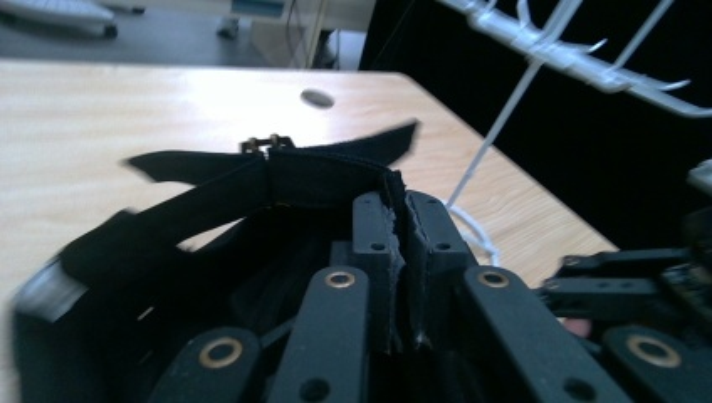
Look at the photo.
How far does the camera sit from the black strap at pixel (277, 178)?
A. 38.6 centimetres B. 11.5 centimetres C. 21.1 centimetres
B
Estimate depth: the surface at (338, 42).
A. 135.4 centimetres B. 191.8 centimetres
B
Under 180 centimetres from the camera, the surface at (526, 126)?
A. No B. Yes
B
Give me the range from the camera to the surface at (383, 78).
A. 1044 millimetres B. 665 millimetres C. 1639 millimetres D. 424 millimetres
B
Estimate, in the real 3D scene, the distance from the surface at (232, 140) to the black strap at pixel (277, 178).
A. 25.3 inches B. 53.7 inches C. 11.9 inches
C
